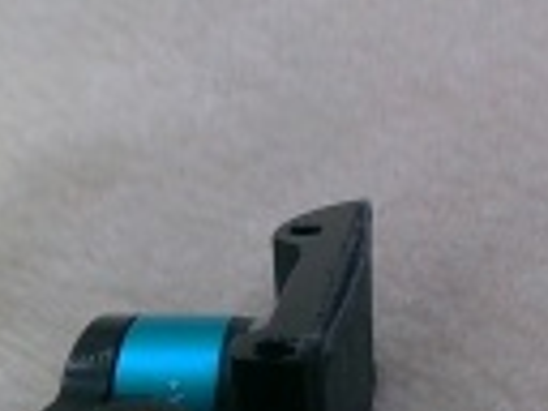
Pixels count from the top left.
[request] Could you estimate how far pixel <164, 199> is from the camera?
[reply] around 12.8 cm
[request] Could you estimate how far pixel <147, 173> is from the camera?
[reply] around 13.0 cm
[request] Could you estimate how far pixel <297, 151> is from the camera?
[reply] around 13.0 cm
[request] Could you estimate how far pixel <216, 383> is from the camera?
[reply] around 8.0 cm
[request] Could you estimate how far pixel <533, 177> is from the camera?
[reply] around 12.5 cm
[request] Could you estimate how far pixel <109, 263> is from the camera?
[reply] around 12.4 cm
